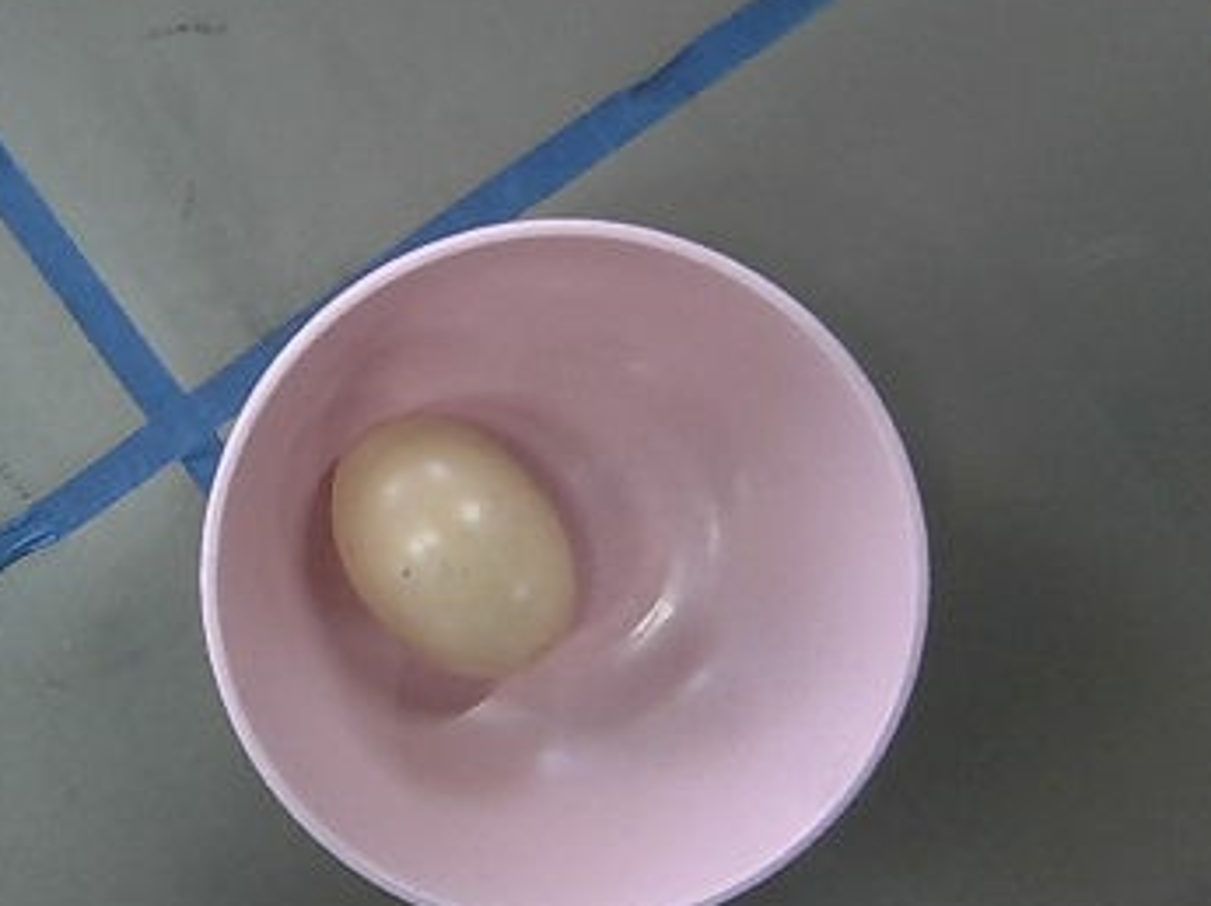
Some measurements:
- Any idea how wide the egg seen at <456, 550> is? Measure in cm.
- Something like 5.7 centimeters.
